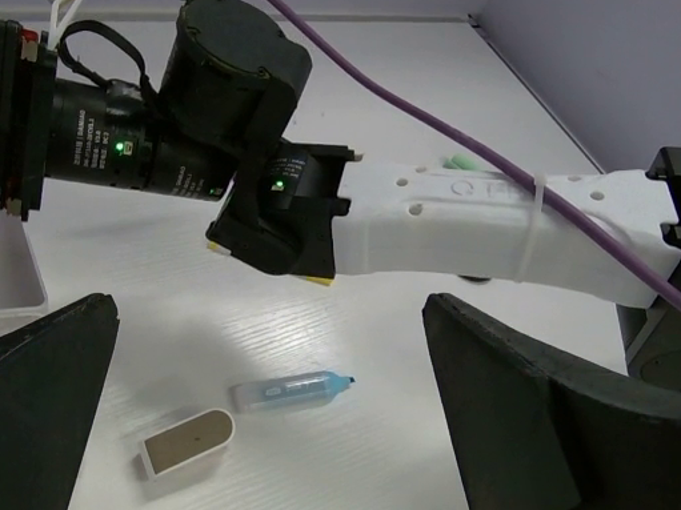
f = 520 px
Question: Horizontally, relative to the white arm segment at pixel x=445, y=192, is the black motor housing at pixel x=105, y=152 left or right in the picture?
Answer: Left

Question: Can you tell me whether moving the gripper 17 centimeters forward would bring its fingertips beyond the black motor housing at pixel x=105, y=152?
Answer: Yes

